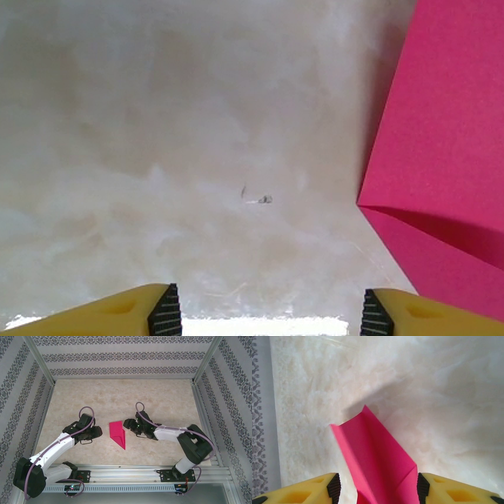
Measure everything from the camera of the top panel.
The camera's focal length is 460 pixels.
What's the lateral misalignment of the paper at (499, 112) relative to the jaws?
right by 0.09 meters
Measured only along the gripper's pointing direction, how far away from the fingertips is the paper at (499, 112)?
~0.10 meters
